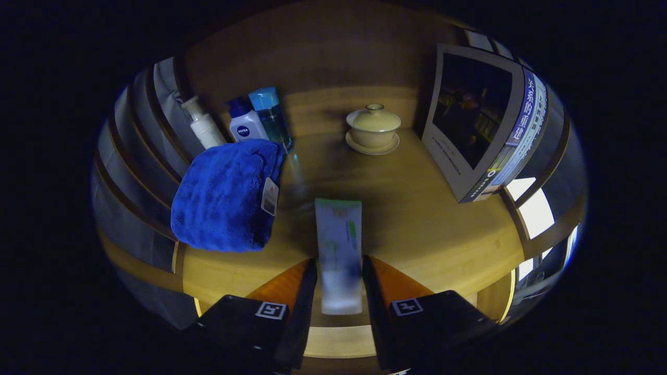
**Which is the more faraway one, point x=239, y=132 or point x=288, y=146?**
point x=288, y=146

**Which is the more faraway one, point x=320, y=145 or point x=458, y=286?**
point x=320, y=145

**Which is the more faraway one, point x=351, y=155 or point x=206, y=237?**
point x=351, y=155

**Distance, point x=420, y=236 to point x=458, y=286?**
about 9.4 cm

